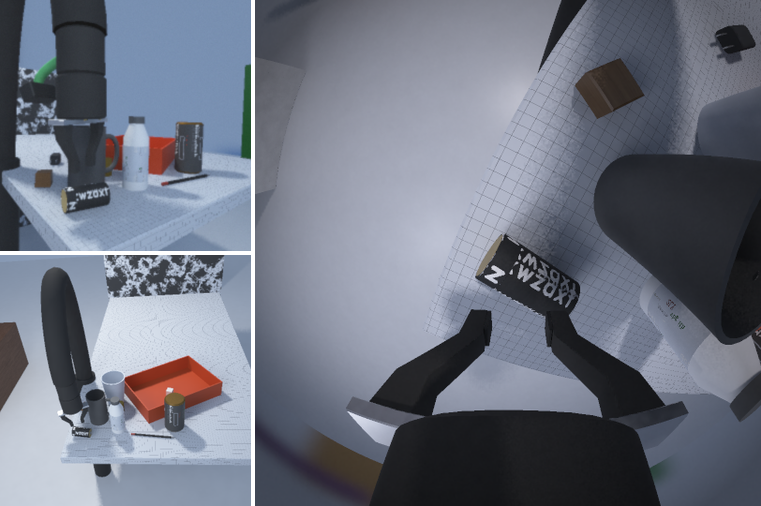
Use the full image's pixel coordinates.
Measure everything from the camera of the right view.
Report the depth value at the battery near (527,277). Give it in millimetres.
Close to 130 mm.
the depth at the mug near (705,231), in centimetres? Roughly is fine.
About 5 cm.
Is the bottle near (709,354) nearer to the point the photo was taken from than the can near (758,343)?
yes
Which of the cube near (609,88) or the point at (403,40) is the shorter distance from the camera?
That would be the cube near (609,88).
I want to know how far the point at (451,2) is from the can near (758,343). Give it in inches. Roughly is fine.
roughly 46 in
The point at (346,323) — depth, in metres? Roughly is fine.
Its depth is about 0.97 m.
